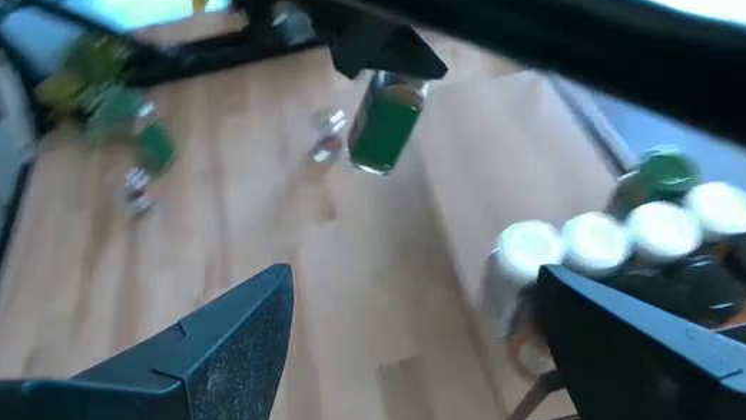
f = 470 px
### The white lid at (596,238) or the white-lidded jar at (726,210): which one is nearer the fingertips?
the white lid

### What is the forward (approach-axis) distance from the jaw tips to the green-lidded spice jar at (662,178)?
243mm

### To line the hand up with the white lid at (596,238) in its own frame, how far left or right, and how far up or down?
147mm right, 82mm down

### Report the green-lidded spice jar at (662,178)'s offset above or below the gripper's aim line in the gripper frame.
50mm down

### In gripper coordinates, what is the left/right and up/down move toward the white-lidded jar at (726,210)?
243mm right, 65mm down

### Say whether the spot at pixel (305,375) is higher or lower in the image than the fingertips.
lower

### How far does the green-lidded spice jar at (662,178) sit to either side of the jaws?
210mm right

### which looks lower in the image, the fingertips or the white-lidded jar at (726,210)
the fingertips

